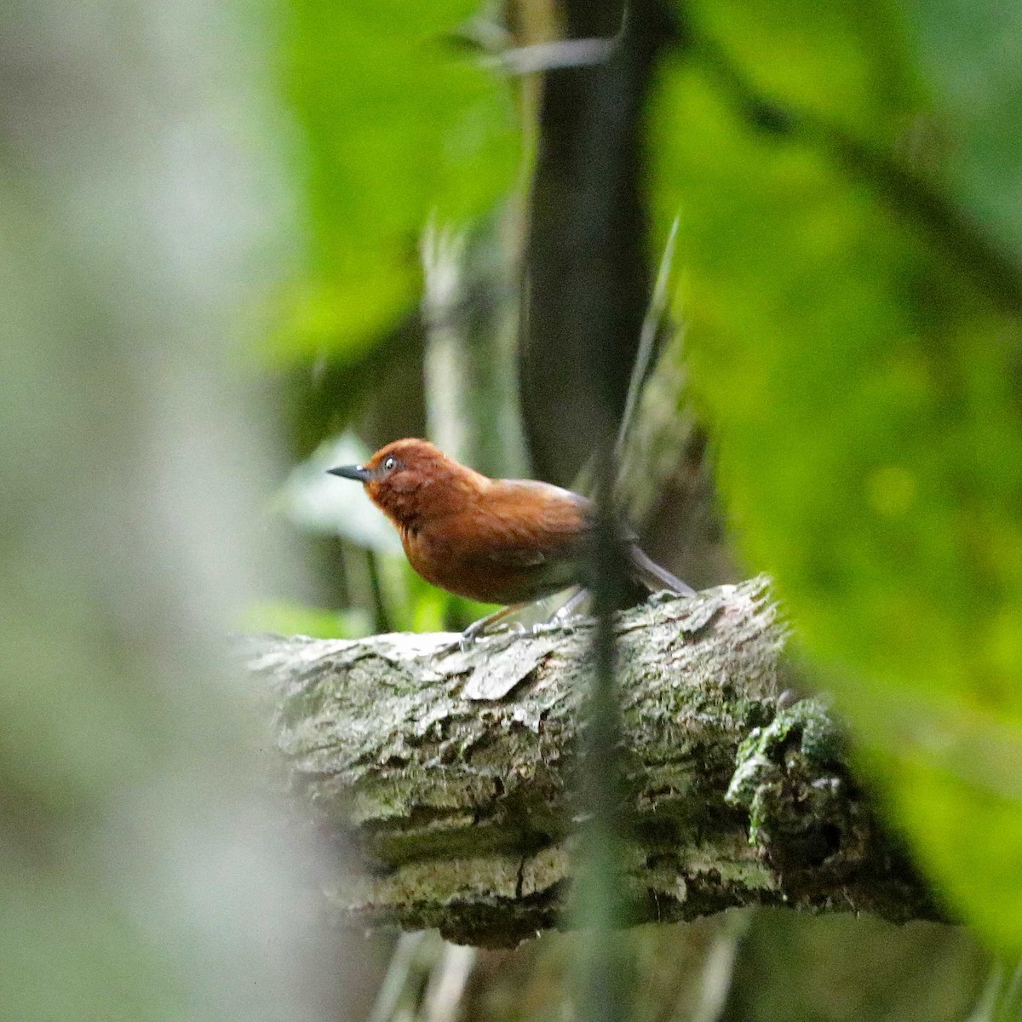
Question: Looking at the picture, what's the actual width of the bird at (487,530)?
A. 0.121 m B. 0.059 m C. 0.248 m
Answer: B

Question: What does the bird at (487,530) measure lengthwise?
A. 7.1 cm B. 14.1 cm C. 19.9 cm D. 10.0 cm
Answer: B

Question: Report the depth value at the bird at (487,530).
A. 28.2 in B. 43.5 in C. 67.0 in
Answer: A

